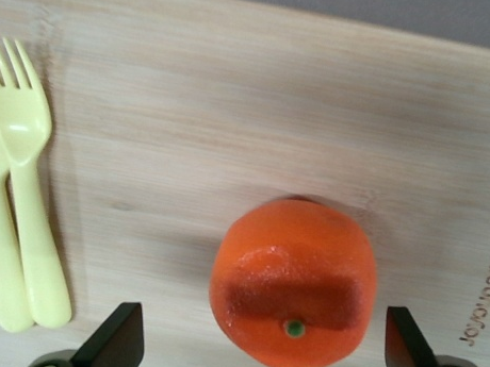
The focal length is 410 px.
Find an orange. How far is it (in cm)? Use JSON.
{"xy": [293, 282], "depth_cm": 16.1}
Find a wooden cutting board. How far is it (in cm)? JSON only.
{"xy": [203, 106], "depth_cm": 19.0}
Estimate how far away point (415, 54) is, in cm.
17.8
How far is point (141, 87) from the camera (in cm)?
18.8
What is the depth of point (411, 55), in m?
0.178
